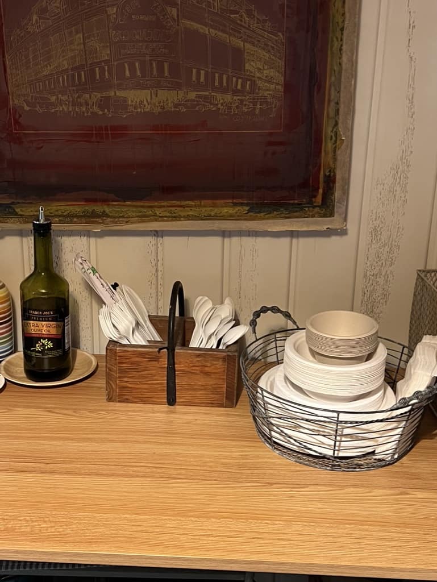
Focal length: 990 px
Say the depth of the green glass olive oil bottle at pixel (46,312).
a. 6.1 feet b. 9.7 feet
a. 6.1 feet

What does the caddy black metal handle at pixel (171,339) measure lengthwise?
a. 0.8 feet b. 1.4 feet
a. 0.8 feet

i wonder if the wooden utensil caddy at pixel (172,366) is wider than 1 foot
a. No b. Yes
a. No

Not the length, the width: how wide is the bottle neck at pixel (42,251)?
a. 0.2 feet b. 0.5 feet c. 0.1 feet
c. 0.1 feet

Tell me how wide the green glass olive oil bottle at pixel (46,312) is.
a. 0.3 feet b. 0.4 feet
a. 0.3 feet

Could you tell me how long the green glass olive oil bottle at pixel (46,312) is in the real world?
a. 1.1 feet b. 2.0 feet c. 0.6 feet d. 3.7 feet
a. 1.1 feet

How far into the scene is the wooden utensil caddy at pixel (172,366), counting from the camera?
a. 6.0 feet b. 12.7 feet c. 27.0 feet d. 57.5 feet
a. 6.0 feet

